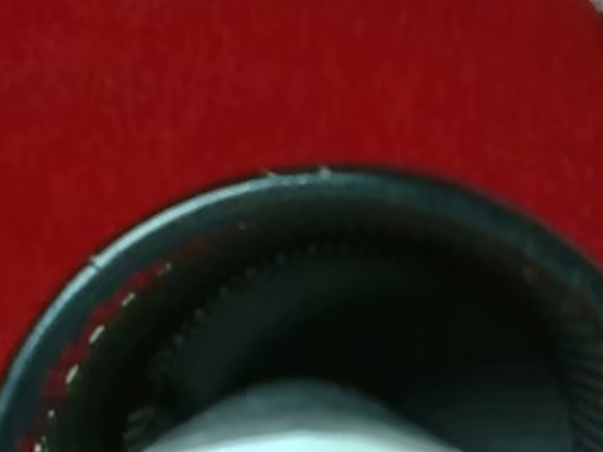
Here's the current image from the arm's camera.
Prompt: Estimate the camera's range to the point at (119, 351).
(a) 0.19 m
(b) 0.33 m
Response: (a) 0.19 m

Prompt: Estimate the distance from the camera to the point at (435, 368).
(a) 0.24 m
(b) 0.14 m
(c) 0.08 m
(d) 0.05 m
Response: (a) 0.24 m

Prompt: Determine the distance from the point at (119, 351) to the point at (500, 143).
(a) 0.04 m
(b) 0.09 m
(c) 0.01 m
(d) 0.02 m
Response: (b) 0.09 m

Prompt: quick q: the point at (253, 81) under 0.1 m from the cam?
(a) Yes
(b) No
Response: (b) No

